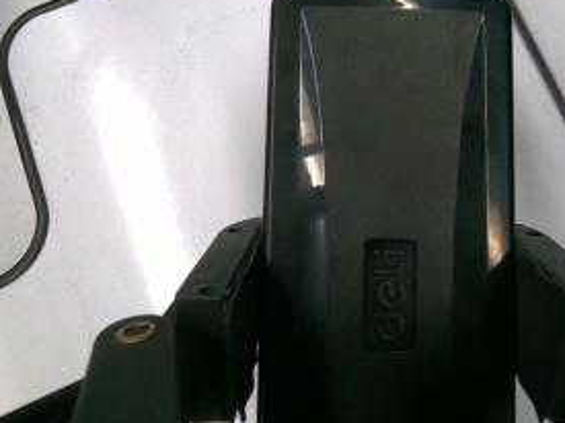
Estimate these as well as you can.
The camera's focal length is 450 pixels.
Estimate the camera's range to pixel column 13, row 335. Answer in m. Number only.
0.141
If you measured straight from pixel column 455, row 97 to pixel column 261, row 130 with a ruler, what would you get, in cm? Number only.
7.6
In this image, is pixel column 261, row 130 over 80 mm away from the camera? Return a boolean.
True
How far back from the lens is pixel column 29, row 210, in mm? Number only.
151
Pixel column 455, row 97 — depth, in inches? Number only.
3.0
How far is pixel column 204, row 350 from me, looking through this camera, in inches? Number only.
2.5
